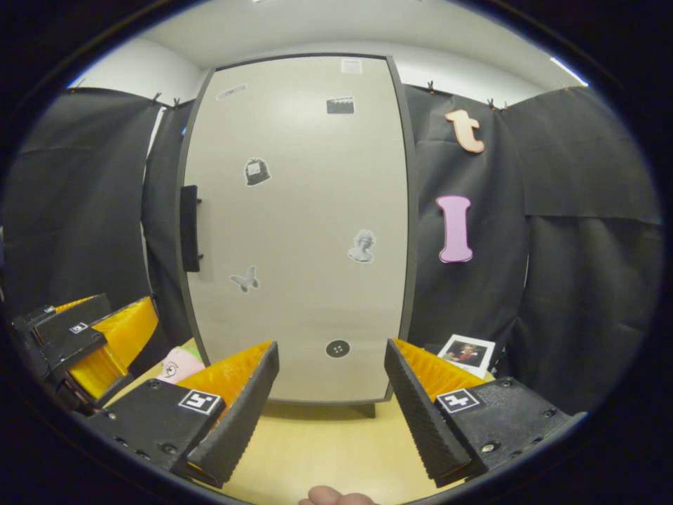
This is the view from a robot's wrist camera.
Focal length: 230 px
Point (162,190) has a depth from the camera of 83.0 centimetres.
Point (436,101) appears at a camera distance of 87.0 centimetres.
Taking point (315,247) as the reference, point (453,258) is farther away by 65.3 centimetres.
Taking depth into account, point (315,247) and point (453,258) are 88.7 centimetres apart.
